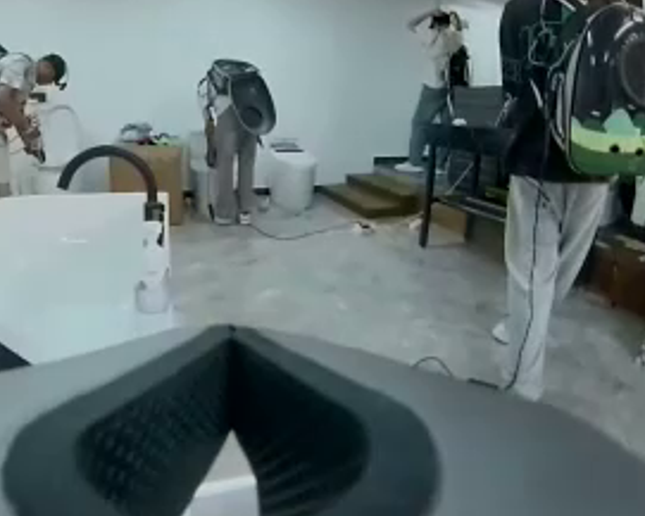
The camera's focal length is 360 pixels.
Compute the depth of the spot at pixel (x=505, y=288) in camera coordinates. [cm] 209.1
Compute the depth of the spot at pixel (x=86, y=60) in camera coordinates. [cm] 238.4
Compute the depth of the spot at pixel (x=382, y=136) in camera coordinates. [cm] 391.6
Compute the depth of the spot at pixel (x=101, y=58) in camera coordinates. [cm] 243.1
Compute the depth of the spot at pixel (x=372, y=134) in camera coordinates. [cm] 385.5
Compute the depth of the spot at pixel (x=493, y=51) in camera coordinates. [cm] 417.9
